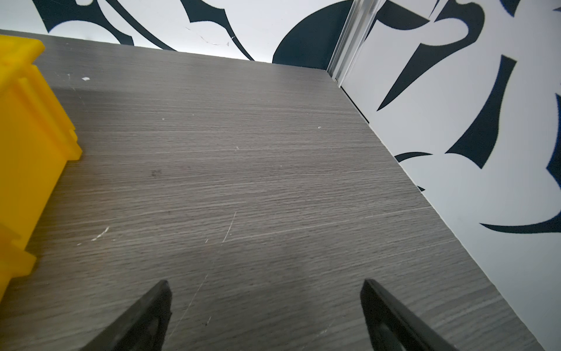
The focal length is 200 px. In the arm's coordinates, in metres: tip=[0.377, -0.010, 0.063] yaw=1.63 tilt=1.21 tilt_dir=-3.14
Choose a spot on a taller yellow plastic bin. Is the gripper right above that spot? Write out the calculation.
Taller yellow plastic bin: pixel (38, 135)
Where the gripper would land: (254, 312)
Error right in the picture ≈ -0.162 m
Error up in the picture ≈ 0.088 m
Picture right, in the arm's axes = (cos(yaw), sin(yaw)) = (cos(1.63), sin(1.63)) = (-0.059, 0.998)
Picture up, in the arm's axes = (-sin(yaw), cos(yaw)) = (-0.998, -0.059)
Move = error right * picture right + error up * picture up = -0.162 * (-0.059, 0.998) + 0.088 * (-0.998, -0.059) = (-0.078, -0.167) m
Goal = tip + move = (0.377, -0.010) + (-0.078, -0.167) = (0.299, -0.177) m
Distance to move = sqrt((-0.078)^2 + (-0.167)^2) = 0.184 m
Lined up (within 0.02 m)? 0.184 >= 0.02, so no
